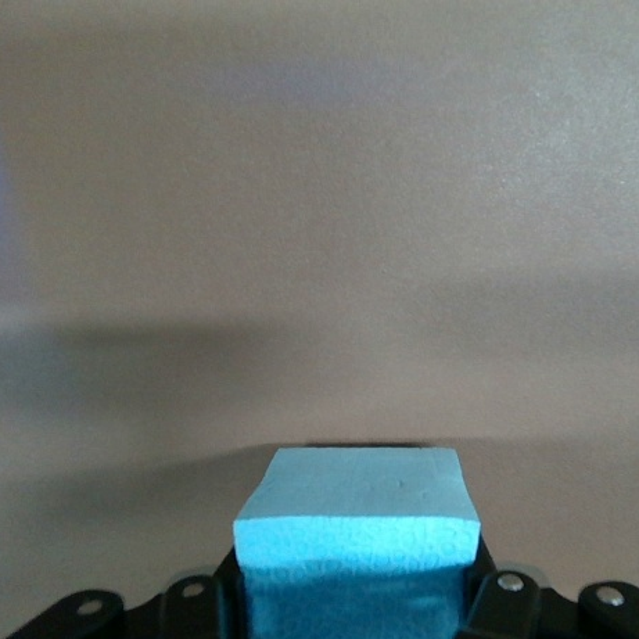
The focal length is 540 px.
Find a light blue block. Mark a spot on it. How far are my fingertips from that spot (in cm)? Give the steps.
Where the fingertips would meet: pixel (364, 530), depth ~ 16.4 cm
Light blue block: pixel (358, 539), depth ~ 12.2 cm
Ahead = object depth - fingertip depth = 12.2 - 16.4 = -4.2 cm
Right of the fingertips ~ 0.1 cm
Down from the fingertips ~ -1.3 cm
Straight-line distance = sqrt(ahead**2 + right**2 + down**2) = sqrt((-4.2)**2 + 0.1**2 + (-1.3)**2) = 4.4 cm
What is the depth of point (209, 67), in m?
0.17
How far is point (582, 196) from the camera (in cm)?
18.4
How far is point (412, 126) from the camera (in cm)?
18.0
